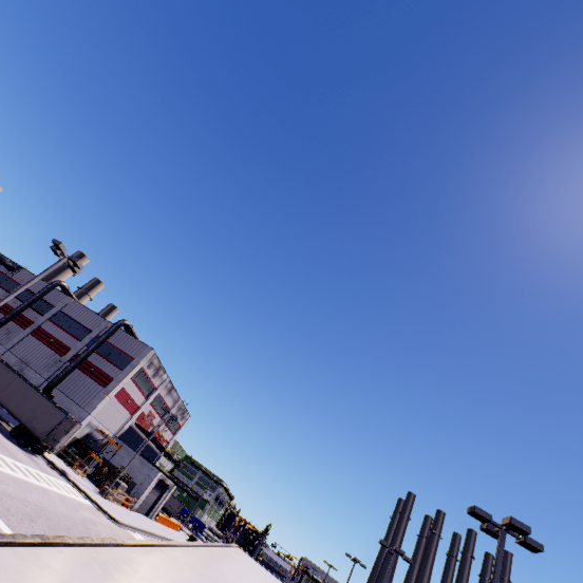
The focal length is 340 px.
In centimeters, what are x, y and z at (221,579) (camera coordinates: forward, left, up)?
(365, 80, -321)

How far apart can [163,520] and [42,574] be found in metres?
60.0

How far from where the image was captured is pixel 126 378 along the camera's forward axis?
133 ft

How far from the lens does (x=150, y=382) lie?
45924 mm

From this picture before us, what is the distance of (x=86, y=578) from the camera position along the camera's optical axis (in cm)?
165

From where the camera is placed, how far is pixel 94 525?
22.1 meters

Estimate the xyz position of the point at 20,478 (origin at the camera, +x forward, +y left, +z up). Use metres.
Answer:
(19.34, 16.39, -11.37)

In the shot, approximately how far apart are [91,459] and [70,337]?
630 inches

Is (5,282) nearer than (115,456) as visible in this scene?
No

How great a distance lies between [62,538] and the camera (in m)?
1.81

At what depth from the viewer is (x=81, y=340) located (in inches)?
1714

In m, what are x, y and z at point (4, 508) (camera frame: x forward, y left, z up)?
(13.88, 12.50, -9.48)

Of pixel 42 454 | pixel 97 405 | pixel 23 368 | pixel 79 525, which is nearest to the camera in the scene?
pixel 79 525

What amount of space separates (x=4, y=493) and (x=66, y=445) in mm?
24357

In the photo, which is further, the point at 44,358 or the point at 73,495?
the point at 44,358

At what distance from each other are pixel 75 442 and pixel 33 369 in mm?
11167

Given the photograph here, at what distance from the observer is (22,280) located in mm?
50062

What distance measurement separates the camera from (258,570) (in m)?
6.33

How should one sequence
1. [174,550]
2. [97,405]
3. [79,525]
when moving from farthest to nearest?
[97,405] > [79,525] > [174,550]

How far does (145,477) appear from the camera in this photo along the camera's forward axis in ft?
133

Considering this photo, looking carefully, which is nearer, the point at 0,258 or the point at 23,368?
the point at 23,368

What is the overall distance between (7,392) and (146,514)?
2503 centimetres

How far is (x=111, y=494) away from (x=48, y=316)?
2633 centimetres
